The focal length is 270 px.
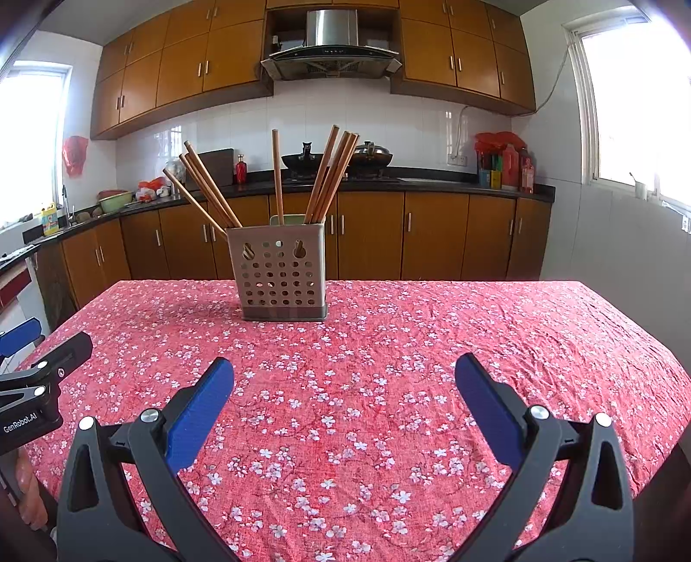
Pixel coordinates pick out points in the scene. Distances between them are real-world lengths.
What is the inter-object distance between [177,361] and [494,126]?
2569 mm

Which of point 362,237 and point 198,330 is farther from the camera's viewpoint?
point 362,237

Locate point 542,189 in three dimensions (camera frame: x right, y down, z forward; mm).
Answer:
(1485, -692, 1515)

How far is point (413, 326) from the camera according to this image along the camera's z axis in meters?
0.378

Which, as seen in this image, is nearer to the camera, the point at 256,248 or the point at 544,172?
the point at 256,248

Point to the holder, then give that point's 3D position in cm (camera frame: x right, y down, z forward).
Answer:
[281, 275], at (-8.7, -0.8, 36.0)

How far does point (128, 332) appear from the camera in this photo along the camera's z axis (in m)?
0.328

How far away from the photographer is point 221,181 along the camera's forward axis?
1.781m

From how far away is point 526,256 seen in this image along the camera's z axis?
161.7cm

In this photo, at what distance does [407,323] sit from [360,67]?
1.846m

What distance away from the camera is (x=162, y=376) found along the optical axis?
0.841ft

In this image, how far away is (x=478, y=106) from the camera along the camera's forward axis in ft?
5.416

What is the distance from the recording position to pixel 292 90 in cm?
162.3

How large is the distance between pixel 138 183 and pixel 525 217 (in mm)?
3040

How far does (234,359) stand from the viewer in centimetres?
30.2

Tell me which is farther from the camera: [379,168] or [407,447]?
[379,168]

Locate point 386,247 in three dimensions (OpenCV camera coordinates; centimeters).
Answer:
(24.6, -19.8, 155.6)

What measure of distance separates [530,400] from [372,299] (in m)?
0.299
